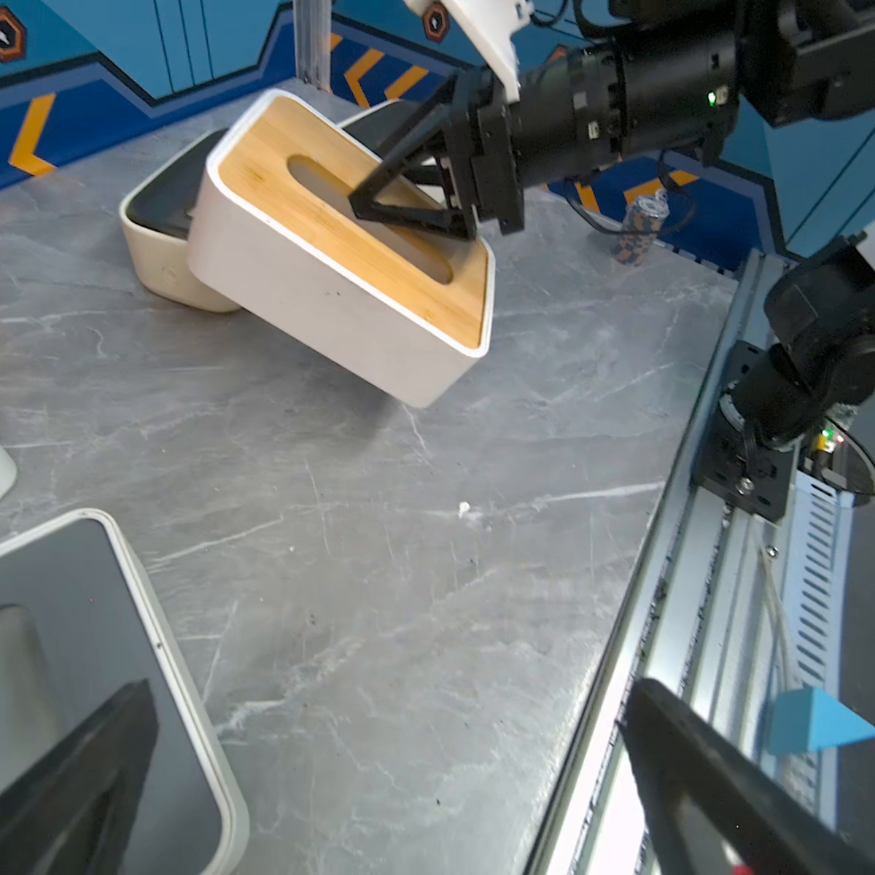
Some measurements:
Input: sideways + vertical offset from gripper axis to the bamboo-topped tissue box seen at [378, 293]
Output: left by 0.9 centimetres, then up by 3.1 centimetres
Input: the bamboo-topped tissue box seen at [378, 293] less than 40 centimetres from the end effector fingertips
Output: yep
